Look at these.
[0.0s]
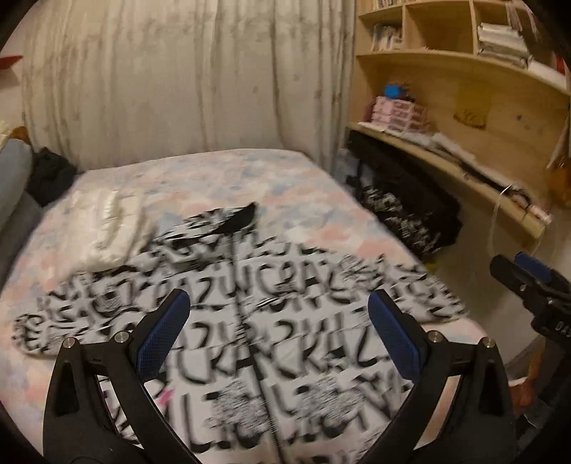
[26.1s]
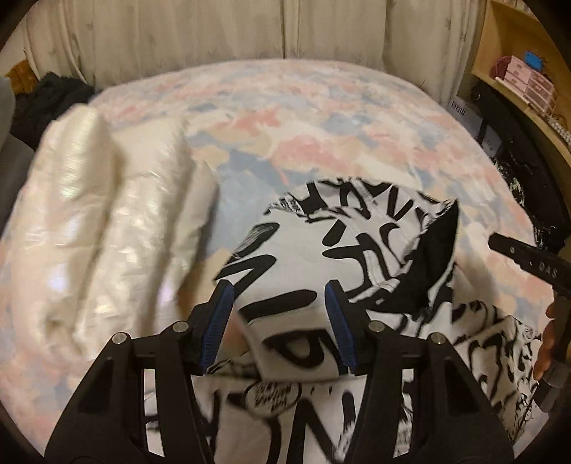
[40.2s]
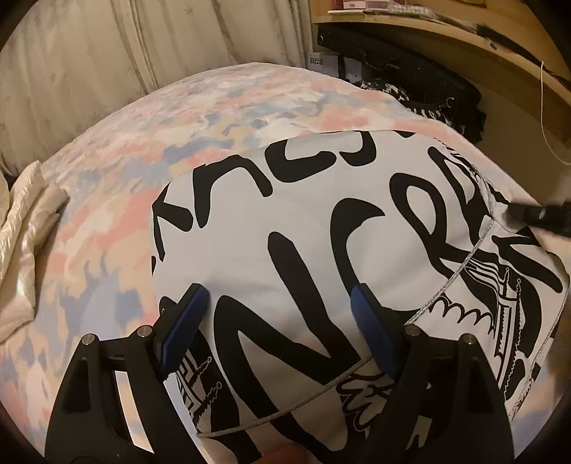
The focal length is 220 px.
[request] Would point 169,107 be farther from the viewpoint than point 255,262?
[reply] yep
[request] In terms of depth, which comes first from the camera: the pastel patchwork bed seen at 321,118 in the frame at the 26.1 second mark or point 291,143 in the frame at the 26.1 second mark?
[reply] point 291,143 in the frame at the 26.1 second mark
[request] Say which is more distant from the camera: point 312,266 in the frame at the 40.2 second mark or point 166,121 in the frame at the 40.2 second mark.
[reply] point 166,121 in the frame at the 40.2 second mark
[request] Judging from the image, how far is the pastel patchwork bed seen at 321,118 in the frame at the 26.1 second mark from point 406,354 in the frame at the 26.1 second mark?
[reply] 51.2 centimeters
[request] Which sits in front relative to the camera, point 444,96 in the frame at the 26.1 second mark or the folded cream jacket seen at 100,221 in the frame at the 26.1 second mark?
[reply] the folded cream jacket seen at 100,221 in the frame at the 26.1 second mark
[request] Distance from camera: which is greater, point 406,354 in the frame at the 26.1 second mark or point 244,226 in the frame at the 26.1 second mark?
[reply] point 244,226 in the frame at the 26.1 second mark
